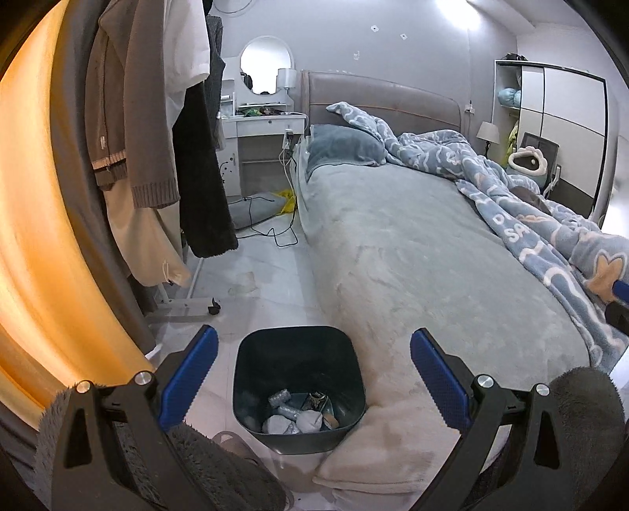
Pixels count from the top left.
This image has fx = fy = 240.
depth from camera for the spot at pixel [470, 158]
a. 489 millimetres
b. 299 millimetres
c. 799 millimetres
c
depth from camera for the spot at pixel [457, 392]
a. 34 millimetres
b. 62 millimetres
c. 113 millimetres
b
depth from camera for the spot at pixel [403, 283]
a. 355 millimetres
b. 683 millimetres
a
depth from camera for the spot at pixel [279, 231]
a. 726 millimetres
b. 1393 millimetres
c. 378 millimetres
b
